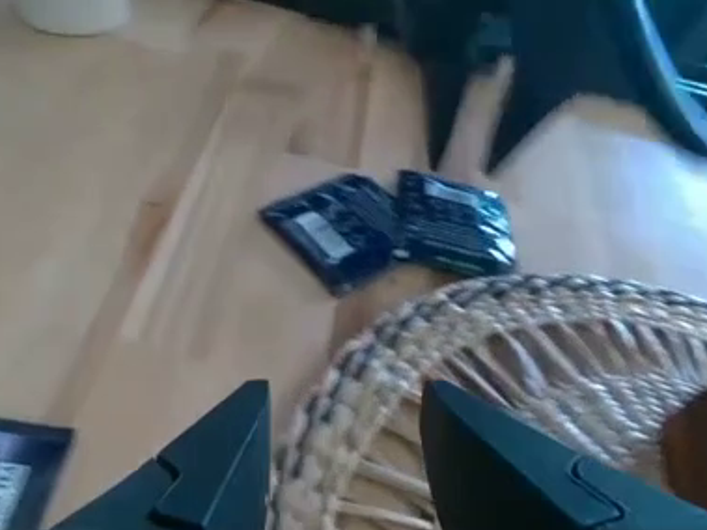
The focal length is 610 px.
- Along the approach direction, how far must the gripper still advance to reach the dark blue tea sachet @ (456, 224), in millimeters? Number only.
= 226
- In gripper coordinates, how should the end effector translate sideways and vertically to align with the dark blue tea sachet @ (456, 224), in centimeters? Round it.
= right by 7; down by 2
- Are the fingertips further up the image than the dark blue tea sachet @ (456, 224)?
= no
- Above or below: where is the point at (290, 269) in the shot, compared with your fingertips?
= above
